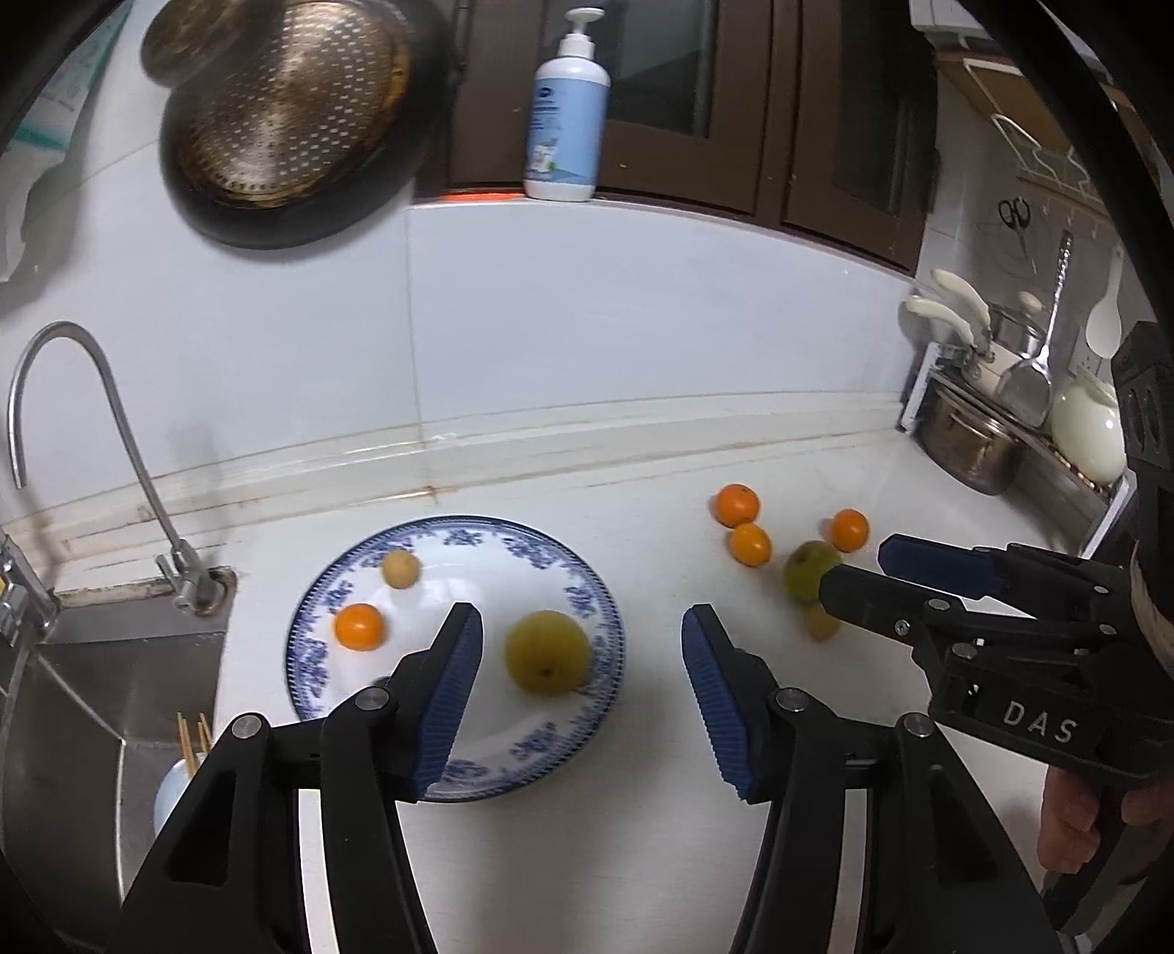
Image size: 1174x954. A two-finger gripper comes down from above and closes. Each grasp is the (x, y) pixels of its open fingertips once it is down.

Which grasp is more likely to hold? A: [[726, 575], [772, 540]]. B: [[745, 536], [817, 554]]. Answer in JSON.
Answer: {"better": "A", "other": "slips"}

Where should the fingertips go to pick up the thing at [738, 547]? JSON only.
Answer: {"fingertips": [[712, 547], [780, 560]]}

